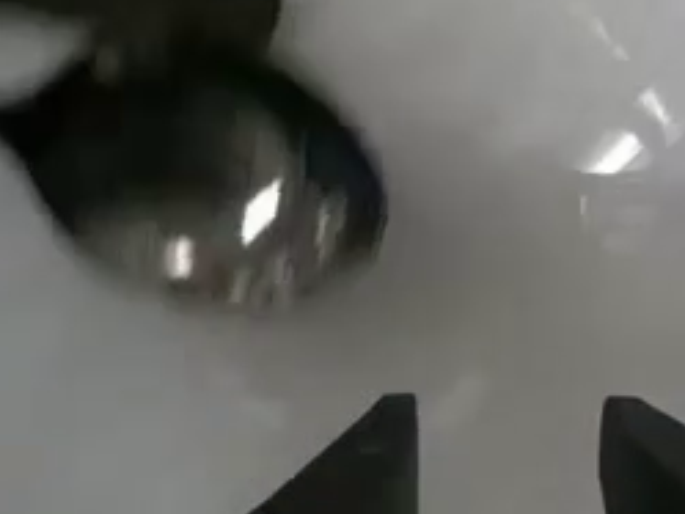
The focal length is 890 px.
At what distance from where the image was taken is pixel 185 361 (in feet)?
0.47

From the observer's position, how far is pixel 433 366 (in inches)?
5.60

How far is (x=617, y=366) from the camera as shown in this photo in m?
0.14

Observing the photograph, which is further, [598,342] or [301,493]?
[598,342]

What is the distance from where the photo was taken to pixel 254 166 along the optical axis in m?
0.13

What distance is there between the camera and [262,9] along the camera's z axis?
0.13m

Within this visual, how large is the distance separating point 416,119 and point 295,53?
0.80 inches

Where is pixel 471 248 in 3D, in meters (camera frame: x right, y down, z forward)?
(0.021, -0.001, 0.139)

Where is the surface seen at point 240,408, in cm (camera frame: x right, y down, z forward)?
(-1.6, 2.4, 14.5)

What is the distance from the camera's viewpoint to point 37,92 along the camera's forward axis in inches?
5.26

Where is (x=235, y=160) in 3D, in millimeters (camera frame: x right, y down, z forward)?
(-15, -14, 130)

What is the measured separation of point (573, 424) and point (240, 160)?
0.223 feet

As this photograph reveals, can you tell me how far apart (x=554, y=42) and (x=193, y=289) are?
0.07 m

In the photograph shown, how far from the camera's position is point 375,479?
0.08m

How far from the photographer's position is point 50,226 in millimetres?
139

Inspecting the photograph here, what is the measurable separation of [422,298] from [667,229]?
1.59 inches

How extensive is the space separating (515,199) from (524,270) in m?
0.01

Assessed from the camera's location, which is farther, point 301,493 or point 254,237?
point 254,237

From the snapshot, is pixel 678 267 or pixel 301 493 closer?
pixel 301 493

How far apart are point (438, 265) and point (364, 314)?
0.046ft

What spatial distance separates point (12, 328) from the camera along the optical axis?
0.14 meters
